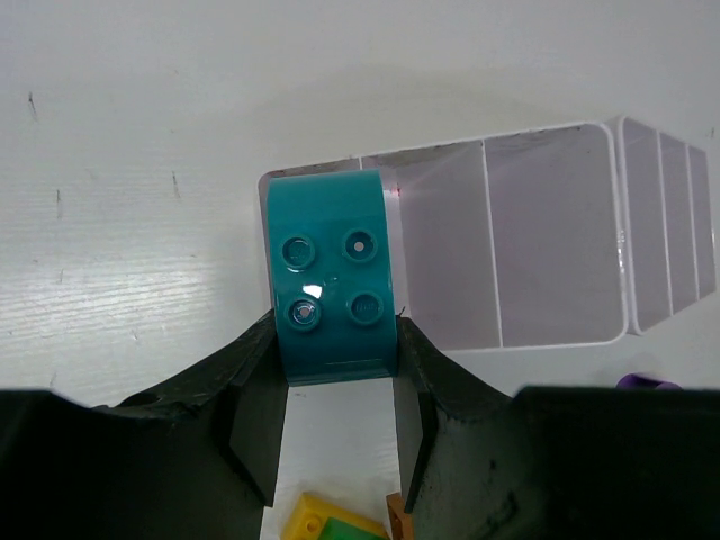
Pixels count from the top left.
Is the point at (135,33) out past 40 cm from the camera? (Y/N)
N
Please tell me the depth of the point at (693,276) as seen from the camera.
25.2 cm
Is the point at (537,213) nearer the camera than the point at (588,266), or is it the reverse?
The point at (588,266)
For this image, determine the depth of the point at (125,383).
25.9 cm
